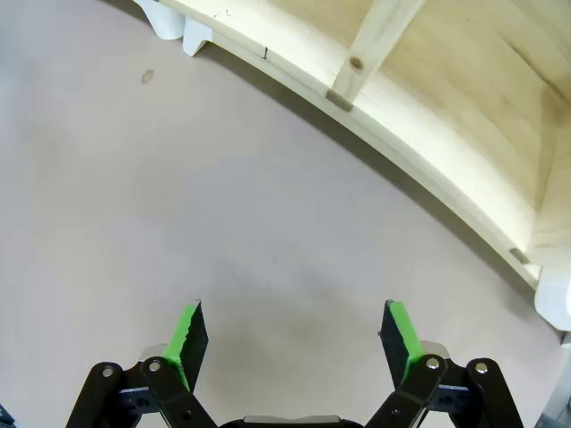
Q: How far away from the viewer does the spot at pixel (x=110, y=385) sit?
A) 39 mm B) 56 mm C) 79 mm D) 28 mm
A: C
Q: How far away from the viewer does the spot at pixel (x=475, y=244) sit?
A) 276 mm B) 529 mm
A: A
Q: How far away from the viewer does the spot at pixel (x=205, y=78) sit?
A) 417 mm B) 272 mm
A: B
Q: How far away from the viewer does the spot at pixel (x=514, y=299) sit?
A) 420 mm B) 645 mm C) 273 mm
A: C
